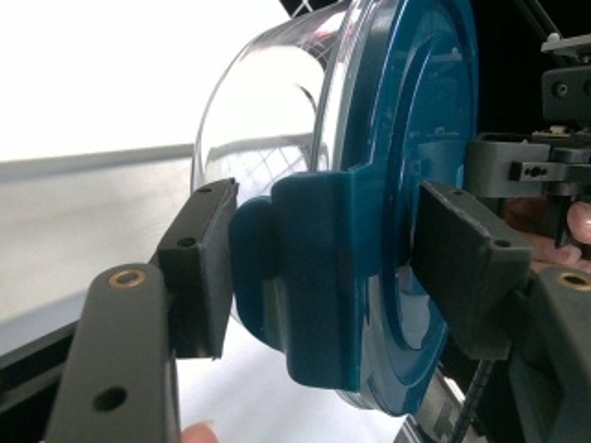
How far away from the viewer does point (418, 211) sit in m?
0.114

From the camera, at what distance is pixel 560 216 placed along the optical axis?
0.210 metres

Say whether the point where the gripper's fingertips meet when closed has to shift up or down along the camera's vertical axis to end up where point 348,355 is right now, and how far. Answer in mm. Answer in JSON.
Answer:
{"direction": "down", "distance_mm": 36}

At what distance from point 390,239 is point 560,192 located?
0.428 feet

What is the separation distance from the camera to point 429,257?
0.343 ft

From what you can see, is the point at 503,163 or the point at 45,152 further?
the point at 45,152

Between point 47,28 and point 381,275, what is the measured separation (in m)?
0.453

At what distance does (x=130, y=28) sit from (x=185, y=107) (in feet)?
0.382

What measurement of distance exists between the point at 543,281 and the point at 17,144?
384mm

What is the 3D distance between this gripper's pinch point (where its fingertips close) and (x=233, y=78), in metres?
0.077

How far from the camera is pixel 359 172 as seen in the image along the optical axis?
0.285ft

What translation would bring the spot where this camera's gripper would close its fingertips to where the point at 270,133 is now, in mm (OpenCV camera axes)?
(-14, -23, 18)

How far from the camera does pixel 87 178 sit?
35.9 centimetres

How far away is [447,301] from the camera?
3.76 inches

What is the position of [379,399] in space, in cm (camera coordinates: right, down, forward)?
(2.4, 5.0, 11.2)

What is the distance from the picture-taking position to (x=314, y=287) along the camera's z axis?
0.092m

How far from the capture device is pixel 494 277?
0.079 m

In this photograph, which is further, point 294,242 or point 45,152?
point 45,152

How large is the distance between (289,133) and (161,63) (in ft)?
1.486

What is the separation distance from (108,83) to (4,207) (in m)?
0.184

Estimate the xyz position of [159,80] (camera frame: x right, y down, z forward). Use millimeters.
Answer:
(-163, -170, 484)

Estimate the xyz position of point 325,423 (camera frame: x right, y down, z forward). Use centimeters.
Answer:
(3.2, 21.3, 42.0)

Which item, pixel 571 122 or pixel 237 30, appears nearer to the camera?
pixel 571 122

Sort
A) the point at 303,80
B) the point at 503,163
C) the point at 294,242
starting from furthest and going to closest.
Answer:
the point at 503,163, the point at 303,80, the point at 294,242

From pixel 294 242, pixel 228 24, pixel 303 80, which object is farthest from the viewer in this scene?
pixel 228 24

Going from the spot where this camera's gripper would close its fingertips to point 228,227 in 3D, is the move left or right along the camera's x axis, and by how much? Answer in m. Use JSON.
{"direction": "left", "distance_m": 0.023}

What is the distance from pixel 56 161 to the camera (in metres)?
0.347
